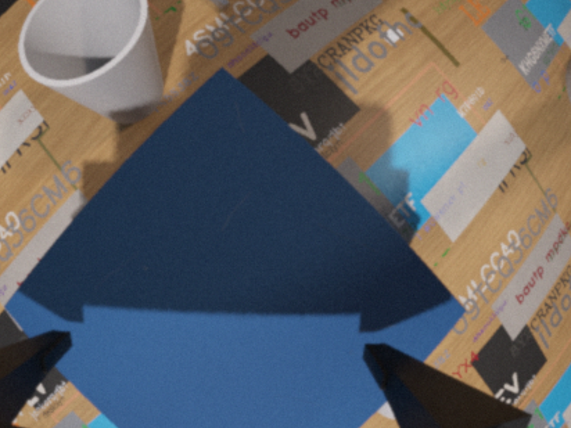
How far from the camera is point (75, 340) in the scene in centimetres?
12.9

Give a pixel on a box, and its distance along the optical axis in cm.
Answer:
(232,288), 13.8 cm

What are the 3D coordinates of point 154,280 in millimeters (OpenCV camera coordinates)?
(-50, 26, 135)

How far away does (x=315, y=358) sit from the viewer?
140 millimetres

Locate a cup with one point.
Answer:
(90, 40)

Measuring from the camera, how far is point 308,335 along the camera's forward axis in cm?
14.0

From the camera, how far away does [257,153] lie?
143mm

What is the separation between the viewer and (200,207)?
0.14 metres

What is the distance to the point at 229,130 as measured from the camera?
0.14m

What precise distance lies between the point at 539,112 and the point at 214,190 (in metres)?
0.30

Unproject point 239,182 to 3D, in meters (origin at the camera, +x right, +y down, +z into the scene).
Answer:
(-0.018, -0.012, 0.142)

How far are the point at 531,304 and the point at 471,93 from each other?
0.17 m

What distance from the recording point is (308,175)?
0.14m

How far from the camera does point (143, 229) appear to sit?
136 millimetres
